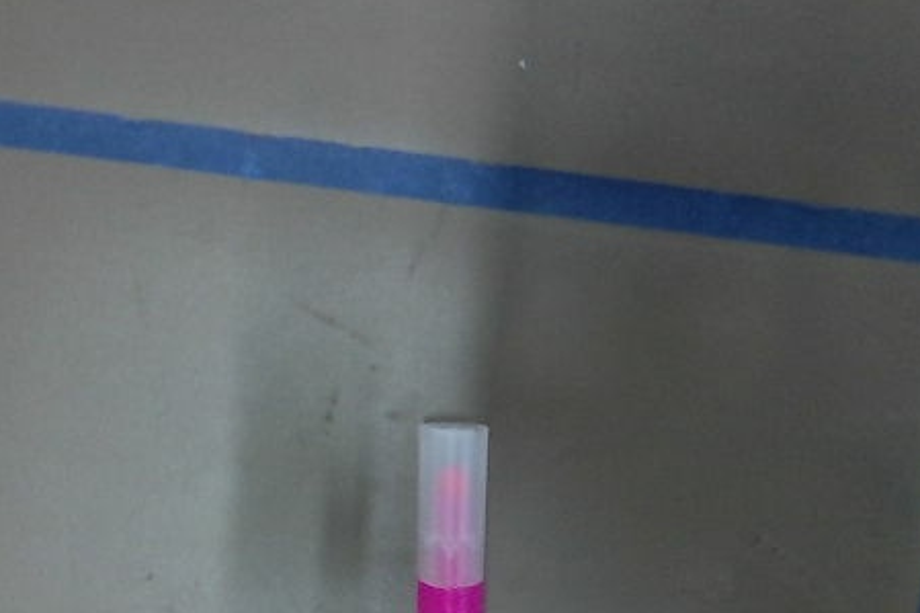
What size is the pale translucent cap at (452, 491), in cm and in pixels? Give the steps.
Actual span ≈ 3.5 cm
Opposite edges: (452, 423), (452, 587)
Apparent span = 587 - 423 = 164 px
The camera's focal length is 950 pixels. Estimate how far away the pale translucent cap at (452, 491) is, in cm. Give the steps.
Depth = focal length × actual span / apparent span = 950 × 3.5 / 164 = 20.3 cm
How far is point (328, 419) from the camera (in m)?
0.200
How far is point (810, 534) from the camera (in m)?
0.206
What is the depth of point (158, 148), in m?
0.195
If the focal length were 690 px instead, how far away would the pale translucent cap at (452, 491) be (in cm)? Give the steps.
Depth = focal length × actual span / apparent span = 690 × 3.5 / 164 = 14.7 cm
